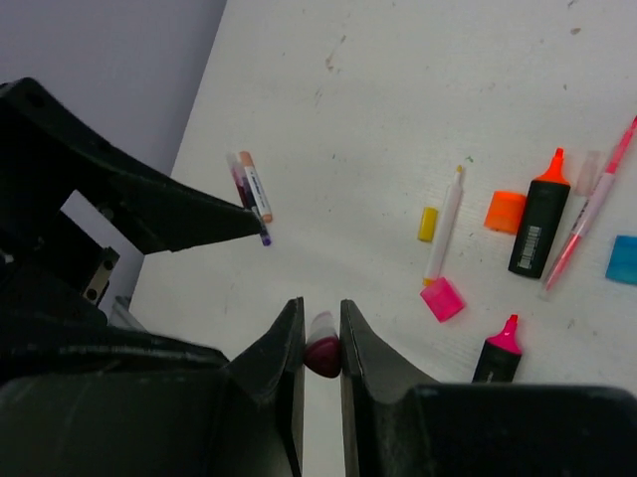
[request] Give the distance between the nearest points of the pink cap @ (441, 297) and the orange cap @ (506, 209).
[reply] 5.5cm
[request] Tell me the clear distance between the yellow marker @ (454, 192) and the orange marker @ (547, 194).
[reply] 5.7cm
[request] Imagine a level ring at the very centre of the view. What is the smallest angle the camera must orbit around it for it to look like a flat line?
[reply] 49 deg
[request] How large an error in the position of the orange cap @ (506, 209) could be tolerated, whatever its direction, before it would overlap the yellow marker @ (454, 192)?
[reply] 2.9cm
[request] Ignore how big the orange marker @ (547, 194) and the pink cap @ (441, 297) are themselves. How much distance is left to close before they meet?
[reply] 4.6cm
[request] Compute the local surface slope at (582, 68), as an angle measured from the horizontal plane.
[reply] 0 deg
